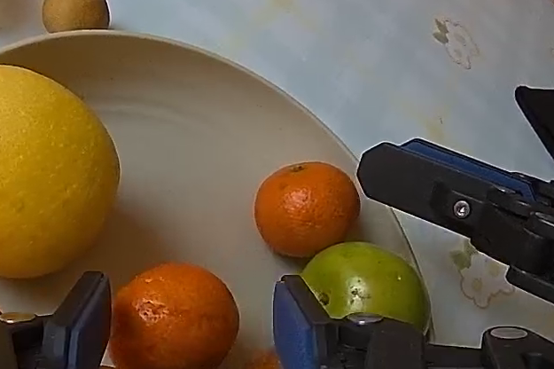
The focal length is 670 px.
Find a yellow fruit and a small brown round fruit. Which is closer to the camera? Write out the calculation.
Yellow fruit: at (6, 161), depth ~ 15.8 cm
Small brown round fruit: at (75, 2), depth ~ 24.7 cm
Depths: 15.8 < 24.7
Closer to the camera: yellow fruit
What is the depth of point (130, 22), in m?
0.287
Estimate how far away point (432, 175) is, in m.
0.187
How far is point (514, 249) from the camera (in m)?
0.165
